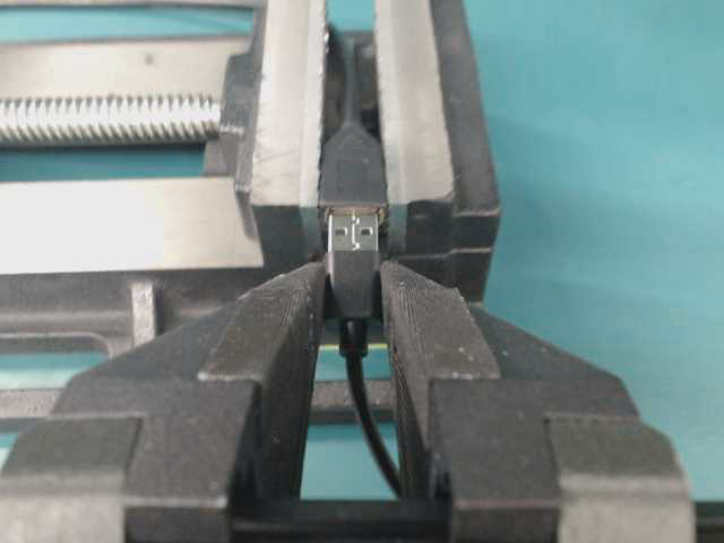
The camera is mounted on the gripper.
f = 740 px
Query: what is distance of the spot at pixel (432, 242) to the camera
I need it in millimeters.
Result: 200 mm
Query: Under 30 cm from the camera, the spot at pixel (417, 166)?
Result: yes
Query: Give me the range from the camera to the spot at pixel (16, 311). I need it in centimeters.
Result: 20.7 cm
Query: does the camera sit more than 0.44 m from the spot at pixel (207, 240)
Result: no
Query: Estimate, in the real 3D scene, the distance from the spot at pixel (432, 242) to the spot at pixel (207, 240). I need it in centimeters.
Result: 6.2 cm
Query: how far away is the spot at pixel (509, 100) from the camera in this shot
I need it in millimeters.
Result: 280 mm
